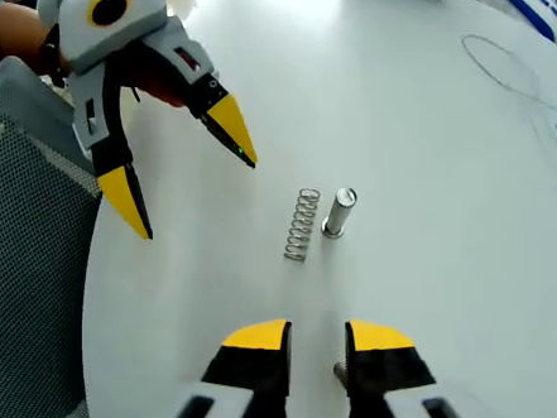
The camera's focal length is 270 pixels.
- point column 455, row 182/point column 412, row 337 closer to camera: point column 412, row 337
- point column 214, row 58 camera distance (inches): 10.7
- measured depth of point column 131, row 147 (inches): 9.1
